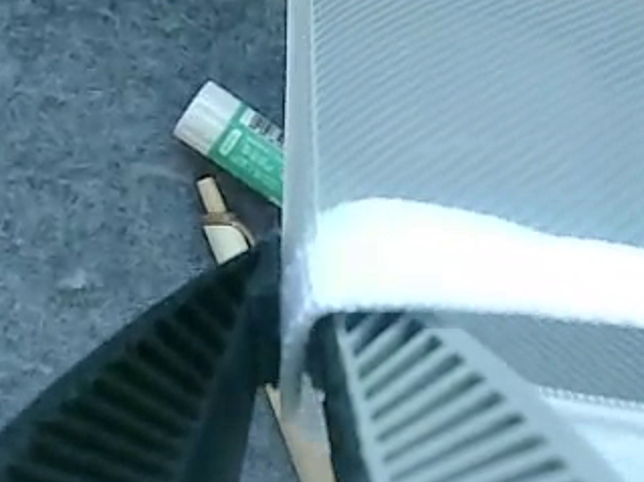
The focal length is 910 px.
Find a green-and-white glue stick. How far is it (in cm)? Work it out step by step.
Location: (221, 126)
Edges: (224, 170), (261, 115)
Apparent span = √((261 - 224)² + (170 - 115)²) = 66 px
Actual span ≈ 2.0 cm
Depth = focal length · actual span / apparent span = 910 · 2.0 / 66 = 27.6 cm
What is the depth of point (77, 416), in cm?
9.5
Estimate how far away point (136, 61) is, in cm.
28.6
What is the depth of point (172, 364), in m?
0.104
